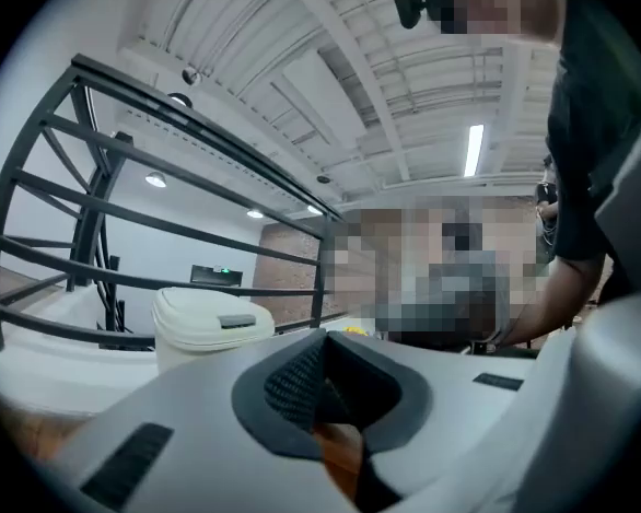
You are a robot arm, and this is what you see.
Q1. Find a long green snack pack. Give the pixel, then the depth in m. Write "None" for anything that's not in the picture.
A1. None

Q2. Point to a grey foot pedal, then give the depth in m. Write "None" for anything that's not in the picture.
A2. None

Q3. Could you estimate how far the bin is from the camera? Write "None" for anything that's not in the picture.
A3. 0.23 metres

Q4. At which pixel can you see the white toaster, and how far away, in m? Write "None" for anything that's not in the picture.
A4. None

